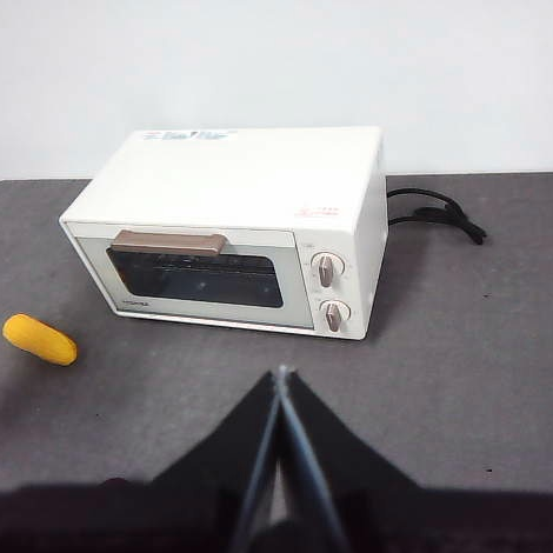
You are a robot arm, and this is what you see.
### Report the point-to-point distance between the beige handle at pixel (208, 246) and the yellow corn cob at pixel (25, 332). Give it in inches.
Approximately 13.4 inches

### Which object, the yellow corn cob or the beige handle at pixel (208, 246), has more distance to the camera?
The yellow corn cob

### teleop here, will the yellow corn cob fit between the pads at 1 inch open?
No

